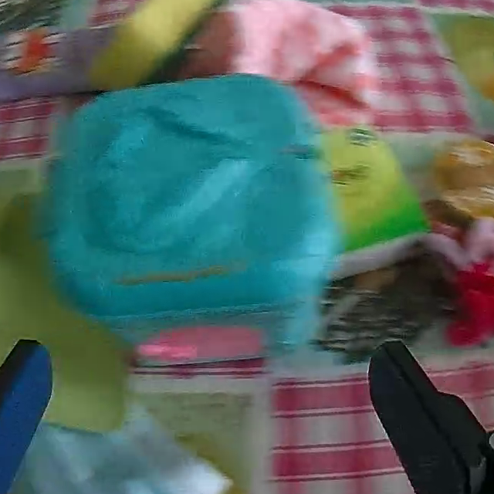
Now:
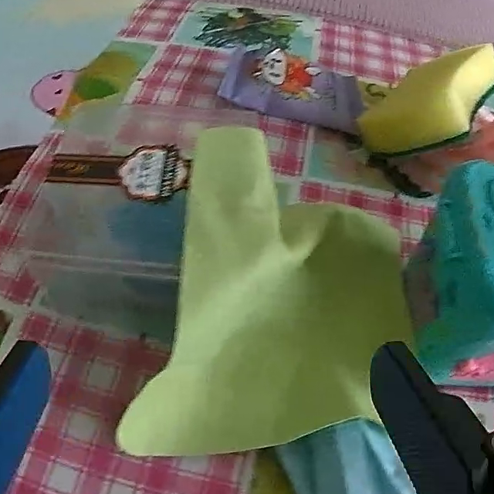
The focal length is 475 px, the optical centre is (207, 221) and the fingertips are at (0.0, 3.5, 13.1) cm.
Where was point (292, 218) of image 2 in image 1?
out of view
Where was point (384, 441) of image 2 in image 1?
[71, 443]
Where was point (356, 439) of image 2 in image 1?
[42, 446]
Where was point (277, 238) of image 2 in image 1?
out of view
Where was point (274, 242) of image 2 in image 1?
out of view
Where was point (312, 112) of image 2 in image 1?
[52, 83]
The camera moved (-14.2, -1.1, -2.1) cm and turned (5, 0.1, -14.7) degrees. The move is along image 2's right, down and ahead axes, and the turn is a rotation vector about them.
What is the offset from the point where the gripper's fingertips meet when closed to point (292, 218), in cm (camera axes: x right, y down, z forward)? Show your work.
Match in image 1: out of view, so can't triangulate
Estimated depth ≈ 20.2 cm
Right of the camera = (x - centre x) * depth / focal length = (292 - 207) * 20.2 / 475 = 3.6 cm
Down from the camera = (y - centre y) * depth / focal length = (218 - 221) * 20.2 / 475 = -0.1 cm
Offset = (right, down, depth) - fingertips = (3.6, -0.1, 20.2) - (0.0, 3.5, 13.1) = (3.6, -3.6, 7.1) cm
Would closing now pinch that exact spot? no
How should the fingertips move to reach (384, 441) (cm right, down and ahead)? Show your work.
Match in image 1: (71, 443)
Lens distortion: too large to triangulate
Estimated depth ≈ 16.8 cm
Right of the camera ≈ 7.2 cm
Down from the camera ≈ 8.9 cm
Offset = (right, down, depth) - fingertips = (7.2, 8.9, 16.8) - (0.0, 3.5, 13.1) = (7.2, 5.4, 3.7) cm
Would closing now pinch that exact spot? no
